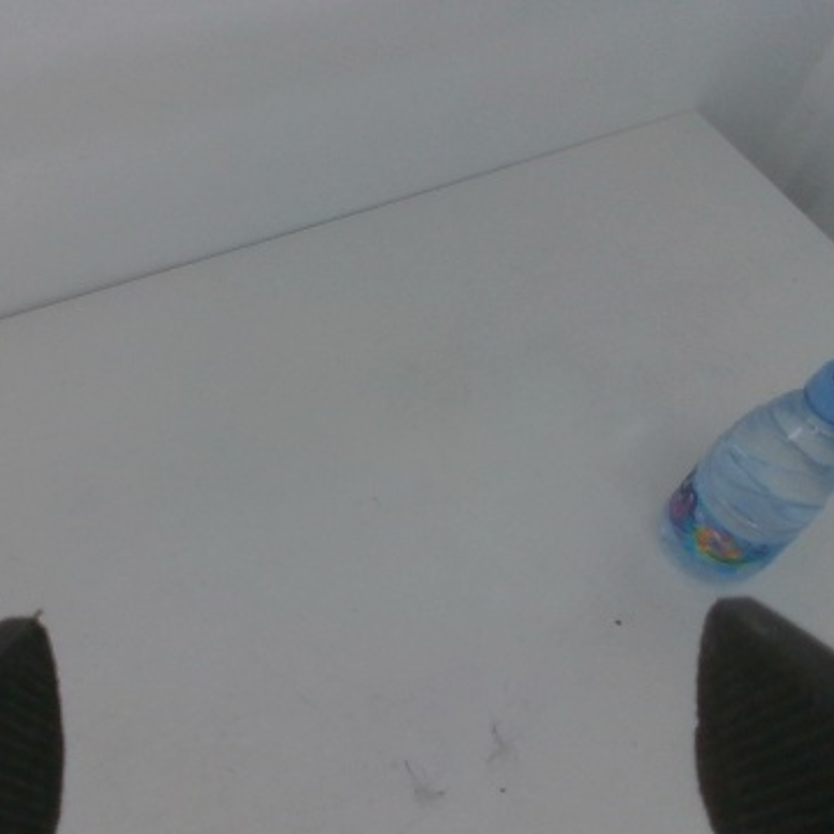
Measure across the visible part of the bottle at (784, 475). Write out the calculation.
True span: about 5.9 cm
Endpoints: (734, 426), (820, 511)
Span in the image = sqrt((820 - 734)^2 + (511 - 426)^2) = 121 px
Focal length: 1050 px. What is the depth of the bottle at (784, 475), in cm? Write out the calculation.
Distance from the camera = focal length * true span / span in the image = 1050 * 5.9 / 121 = 51.2 cm
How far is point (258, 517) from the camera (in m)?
0.616
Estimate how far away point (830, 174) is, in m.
0.983
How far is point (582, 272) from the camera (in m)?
0.761
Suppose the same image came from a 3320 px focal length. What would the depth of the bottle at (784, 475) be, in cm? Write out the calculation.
Distance from the camera = focal length * true span / span in the image = 3320 * 5.9 / 121 = 161.9 cm
